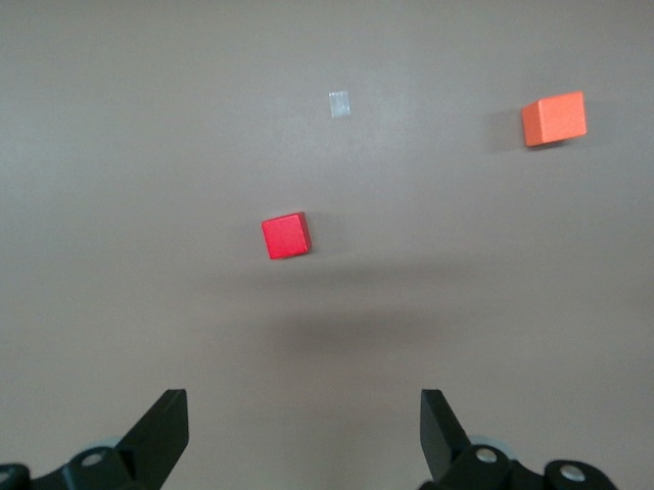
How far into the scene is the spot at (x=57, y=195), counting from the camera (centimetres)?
That's 54.2 cm.
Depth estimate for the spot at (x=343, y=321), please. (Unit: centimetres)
Looks like 54.5 cm.
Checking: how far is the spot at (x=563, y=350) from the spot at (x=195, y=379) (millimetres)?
Roughly 515 mm.
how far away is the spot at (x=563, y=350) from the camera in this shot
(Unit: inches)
21.0 in from the camera.
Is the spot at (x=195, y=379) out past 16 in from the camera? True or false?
true
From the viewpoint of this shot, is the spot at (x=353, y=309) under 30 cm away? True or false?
false
